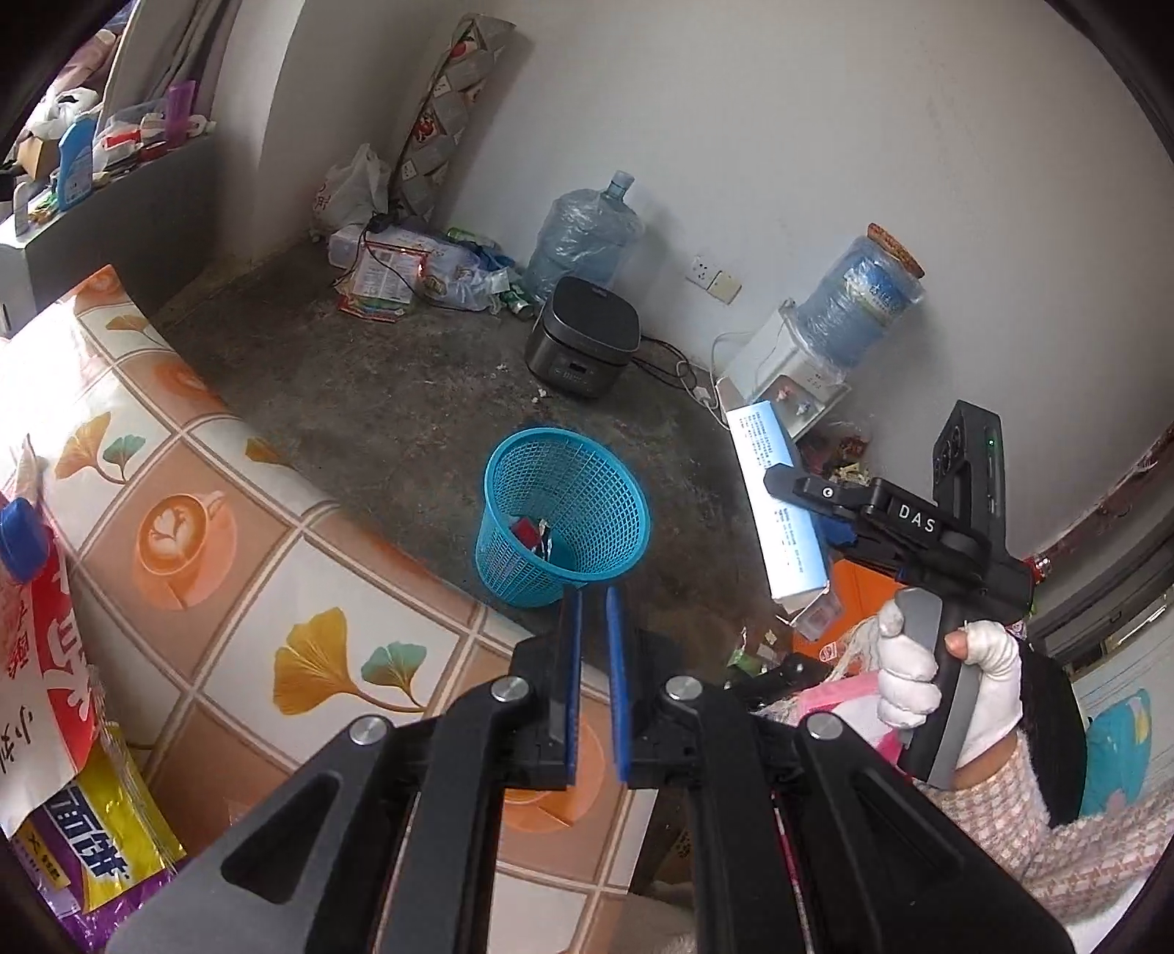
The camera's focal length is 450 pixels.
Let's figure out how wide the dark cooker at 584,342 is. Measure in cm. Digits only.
23
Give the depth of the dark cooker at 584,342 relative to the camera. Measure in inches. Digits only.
37
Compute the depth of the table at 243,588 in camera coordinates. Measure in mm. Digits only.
162
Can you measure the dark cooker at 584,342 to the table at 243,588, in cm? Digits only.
89
